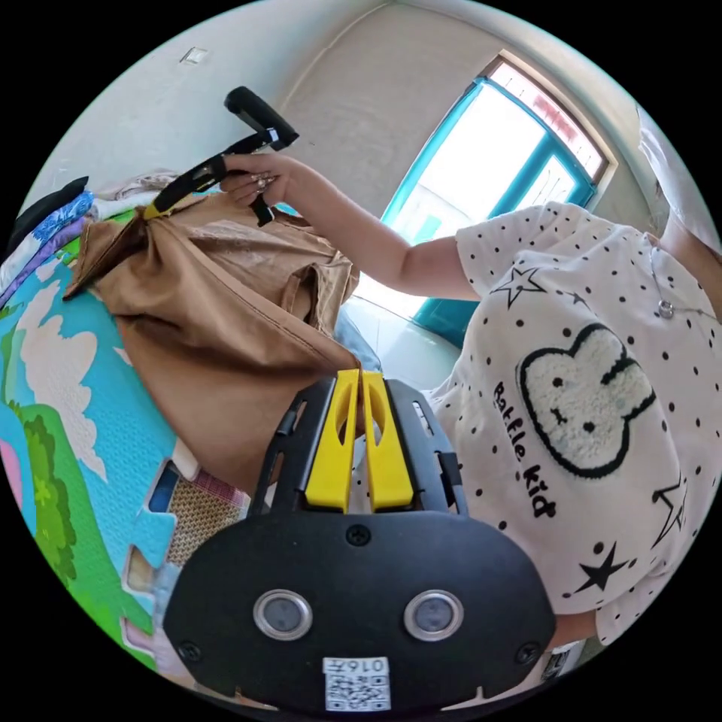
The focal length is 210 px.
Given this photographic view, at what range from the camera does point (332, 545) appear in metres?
0.042
